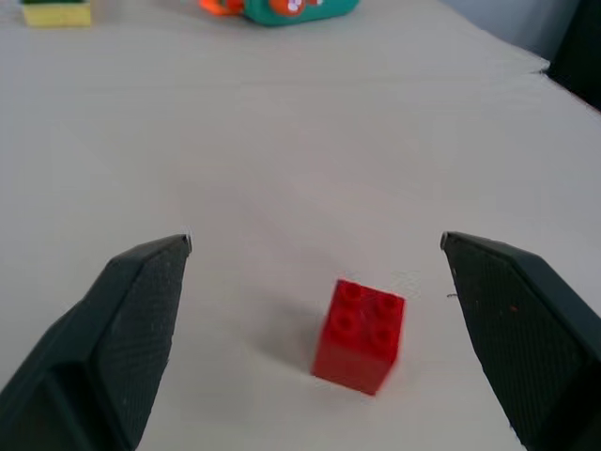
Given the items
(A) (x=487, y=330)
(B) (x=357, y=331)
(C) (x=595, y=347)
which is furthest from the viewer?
(B) (x=357, y=331)

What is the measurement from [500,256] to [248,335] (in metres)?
0.117

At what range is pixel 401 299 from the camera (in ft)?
0.485

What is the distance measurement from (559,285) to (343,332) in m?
0.081

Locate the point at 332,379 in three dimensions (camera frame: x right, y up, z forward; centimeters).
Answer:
(1.6, -6.5, 15.3)

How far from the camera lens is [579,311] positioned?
0.062 metres

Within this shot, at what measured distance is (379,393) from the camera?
0.497 feet

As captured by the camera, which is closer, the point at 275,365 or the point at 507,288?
the point at 507,288

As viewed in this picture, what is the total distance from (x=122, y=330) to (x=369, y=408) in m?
0.117

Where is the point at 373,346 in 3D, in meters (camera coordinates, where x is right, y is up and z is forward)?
(0.029, -0.045, 0.134)

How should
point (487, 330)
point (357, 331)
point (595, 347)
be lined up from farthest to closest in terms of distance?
point (357, 331) > point (487, 330) > point (595, 347)

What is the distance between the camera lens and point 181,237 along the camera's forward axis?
104 mm

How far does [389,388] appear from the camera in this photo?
152 mm

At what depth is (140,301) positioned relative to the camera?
7.1cm

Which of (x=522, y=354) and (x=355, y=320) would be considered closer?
(x=522, y=354)

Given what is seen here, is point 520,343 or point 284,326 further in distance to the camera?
point 284,326

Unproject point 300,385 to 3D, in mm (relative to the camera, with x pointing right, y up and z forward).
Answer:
(3, -68, 154)

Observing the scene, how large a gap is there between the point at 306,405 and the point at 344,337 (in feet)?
0.119

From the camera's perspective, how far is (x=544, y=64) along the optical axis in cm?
46.0

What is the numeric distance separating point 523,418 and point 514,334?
0.050 feet

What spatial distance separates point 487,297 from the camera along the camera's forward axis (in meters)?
0.080

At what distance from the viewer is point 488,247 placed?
3.24 inches

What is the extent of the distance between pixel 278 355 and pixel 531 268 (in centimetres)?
11.5
